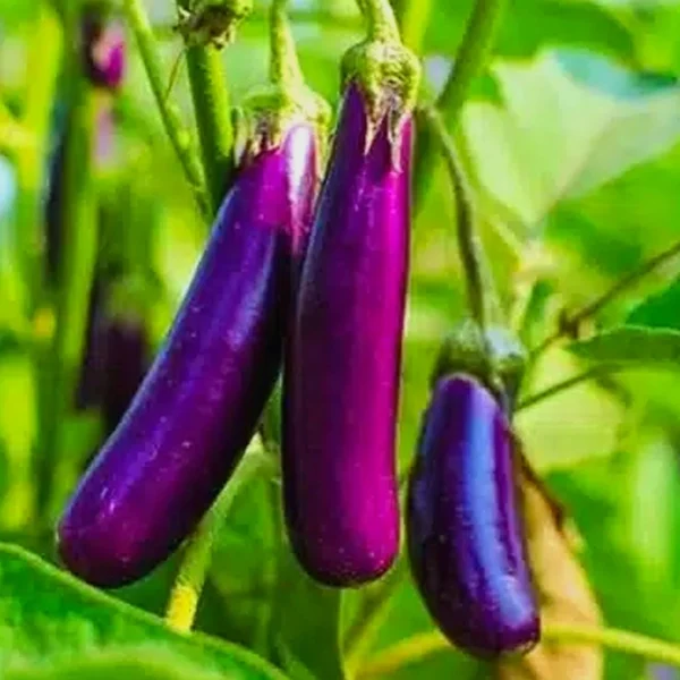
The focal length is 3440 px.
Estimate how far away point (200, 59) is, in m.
1.230
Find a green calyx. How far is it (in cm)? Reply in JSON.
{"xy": [383, 81], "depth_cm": 122.8}
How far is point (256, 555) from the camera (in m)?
1.574
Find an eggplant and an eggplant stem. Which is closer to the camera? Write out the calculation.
Eggplant: pixel (350, 357), depth ~ 119.9 cm
Eggplant stem: pixel (467, 231), depth ~ 133.8 cm
Depths: 119.9 < 133.8
Closer: eggplant
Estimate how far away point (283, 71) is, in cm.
128.1
